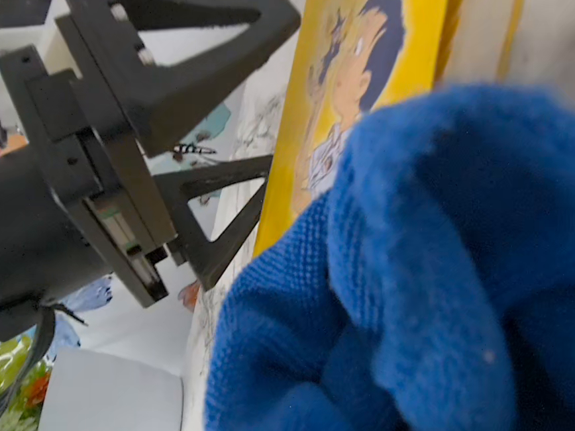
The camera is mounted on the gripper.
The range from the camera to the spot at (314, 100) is 18.9 cm.
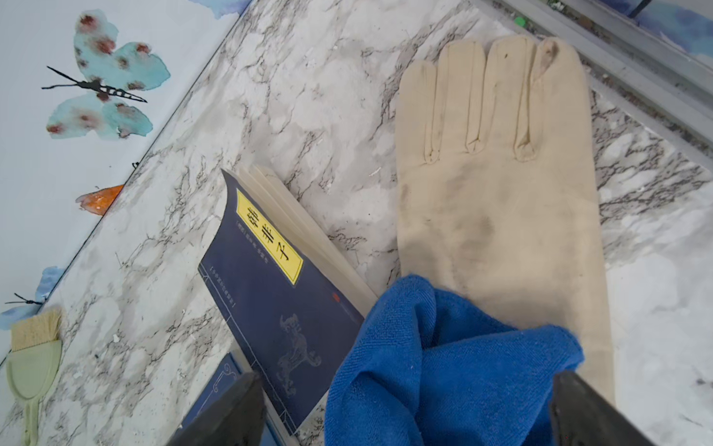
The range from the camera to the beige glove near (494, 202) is 21.2 cm.
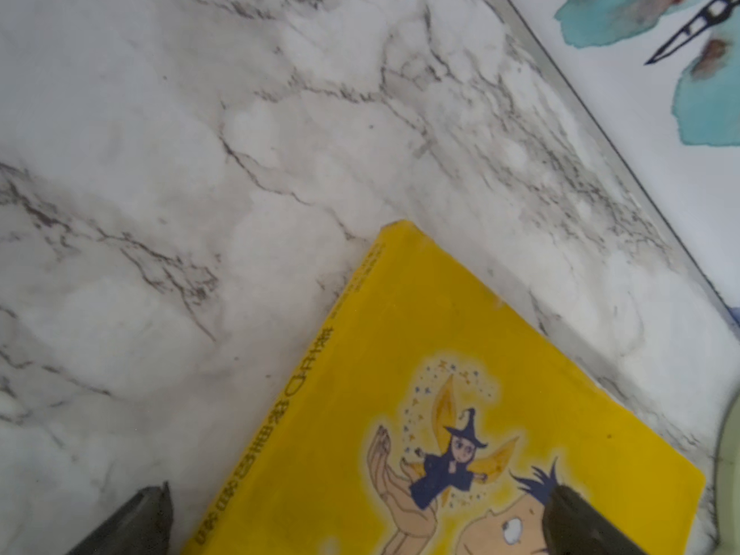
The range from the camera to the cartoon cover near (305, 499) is 10.6 cm.
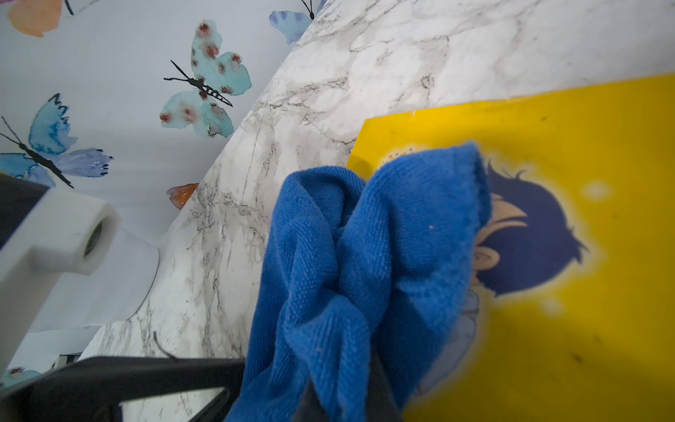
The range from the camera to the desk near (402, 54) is 19.4 cm.
